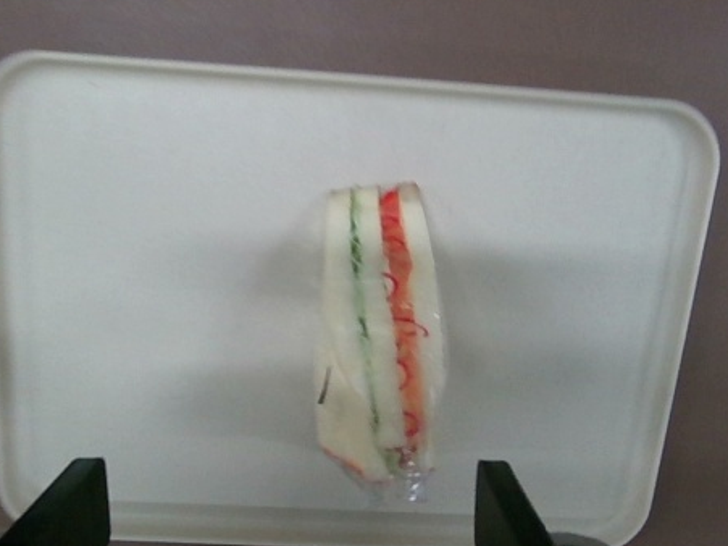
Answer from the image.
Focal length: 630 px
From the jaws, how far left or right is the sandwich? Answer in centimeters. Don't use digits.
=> right three centimetres
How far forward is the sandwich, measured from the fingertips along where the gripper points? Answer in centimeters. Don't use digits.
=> thirteen centimetres
